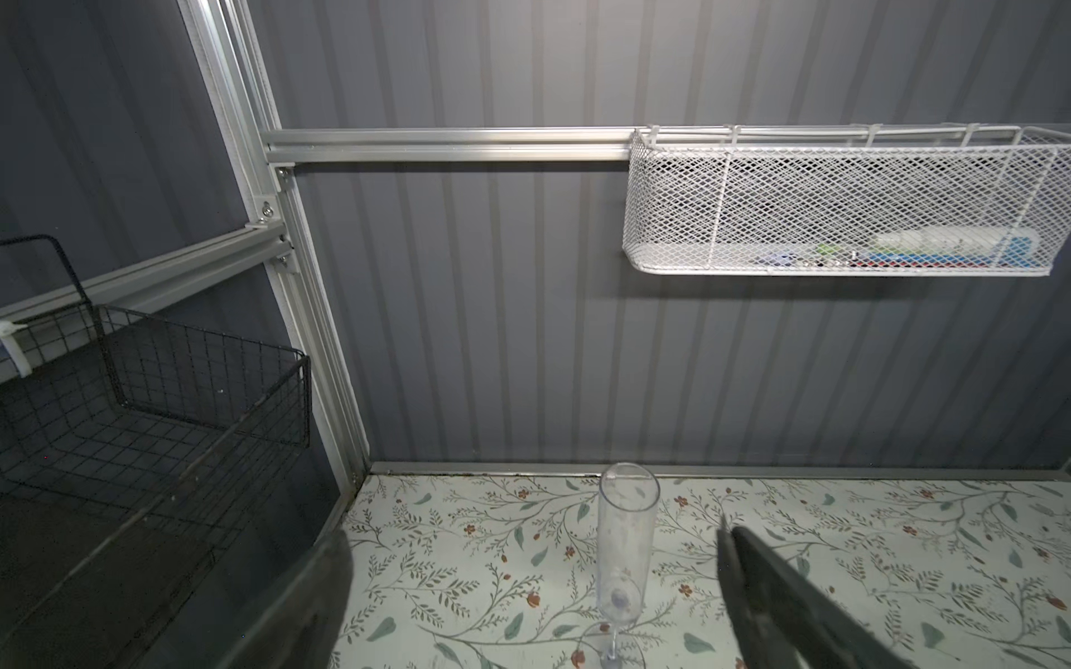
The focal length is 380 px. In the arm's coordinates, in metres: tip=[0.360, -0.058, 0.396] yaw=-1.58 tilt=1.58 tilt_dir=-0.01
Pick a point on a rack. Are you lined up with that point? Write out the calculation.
Rack: at (834, 200)
Spot straight below the gripper: below the picture
Error right in the picture ≈ 0.297 m
Error up in the picture ≈ 0.319 m
Picture right, in the arm's axes = (cos(yaw), sin(yaw)) = (cos(-1.58), sin(-1.58)) = (-0.009, -1.000)
Picture up, in the arm's axes = (-sin(yaw), cos(yaw)) = (1.000, -0.009)
Move = error right × picture right + error up × picture up = 0.297 × (-0.009, -1.000) + 0.319 × (1.000, -0.009) = (0.316, -0.300) m
New position = tip + move = (0.360, -0.058) + (0.316, -0.300) = (0.676, -0.358) m
Distance to move = √(0.316² + (-0.300)²) = 0.436 m
Lined up (within 0.02 m)? 0.436 ≥ 0.02, so no
